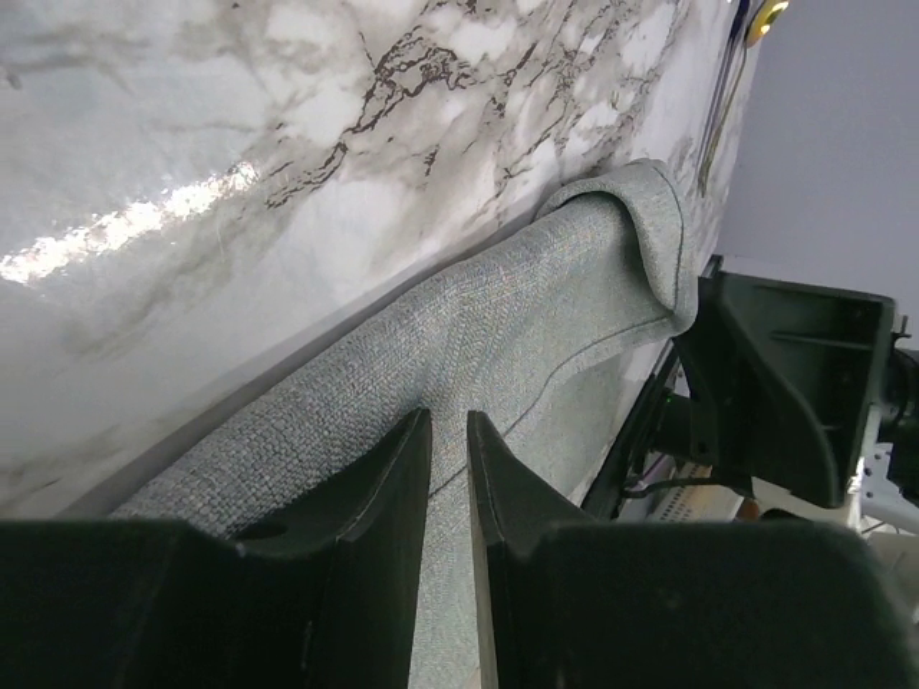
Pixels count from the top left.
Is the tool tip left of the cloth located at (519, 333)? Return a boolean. True
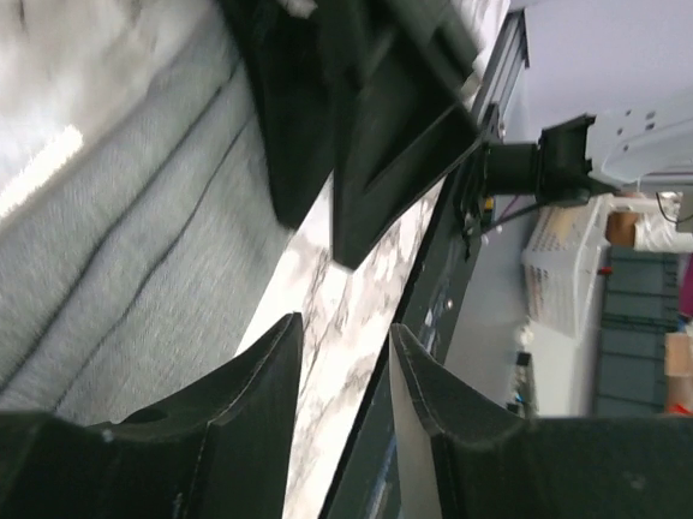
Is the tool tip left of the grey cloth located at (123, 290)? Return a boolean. False
